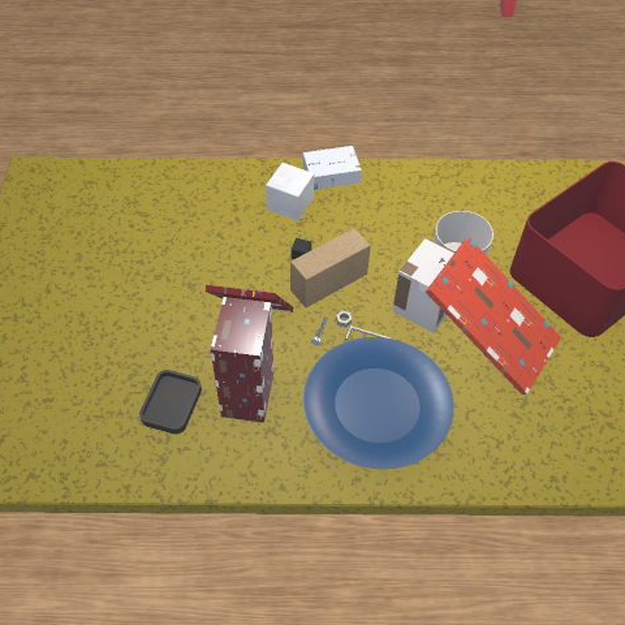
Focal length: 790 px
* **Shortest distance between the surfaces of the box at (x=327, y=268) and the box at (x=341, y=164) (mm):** 145
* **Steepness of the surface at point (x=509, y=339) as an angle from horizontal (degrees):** 32
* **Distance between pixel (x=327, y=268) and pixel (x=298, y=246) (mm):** 92
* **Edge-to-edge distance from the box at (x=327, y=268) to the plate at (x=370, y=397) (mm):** 84
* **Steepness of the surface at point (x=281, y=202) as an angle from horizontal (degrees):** 90
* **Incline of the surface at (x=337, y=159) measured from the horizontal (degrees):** 0
